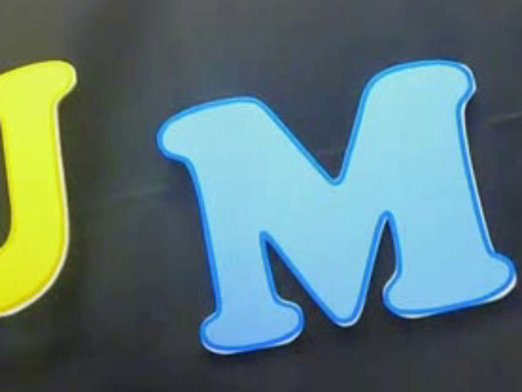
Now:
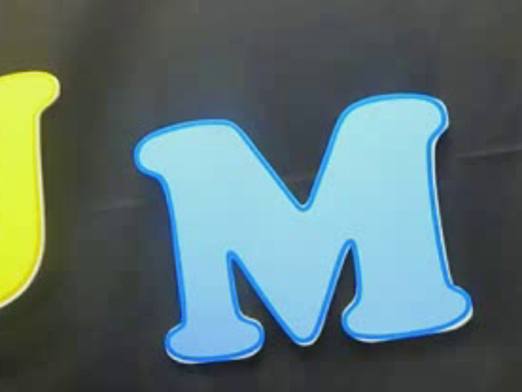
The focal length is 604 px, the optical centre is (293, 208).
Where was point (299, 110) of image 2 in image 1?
[323, 84]
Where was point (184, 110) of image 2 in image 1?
[205, 91]
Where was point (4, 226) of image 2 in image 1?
[26, 221]
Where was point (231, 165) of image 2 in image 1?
[259, 143]
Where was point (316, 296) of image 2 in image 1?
[355, 273]
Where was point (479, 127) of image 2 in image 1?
[506, 91]
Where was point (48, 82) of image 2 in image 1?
[64, 71]
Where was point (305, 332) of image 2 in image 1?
[346, 312]
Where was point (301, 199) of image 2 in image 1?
[332, 173]
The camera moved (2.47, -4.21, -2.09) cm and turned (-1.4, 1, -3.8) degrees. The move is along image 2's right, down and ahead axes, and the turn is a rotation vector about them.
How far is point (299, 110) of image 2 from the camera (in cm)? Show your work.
In image 1: (323, 84)
Lens distortion: too large to triangulate
Estimated depth ≈ 64.9 cm
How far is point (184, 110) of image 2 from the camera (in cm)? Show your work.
In image 1: (205, 91)
Lens distortion: too large to triangulate
Estimated depth ≈ 65.6 cm
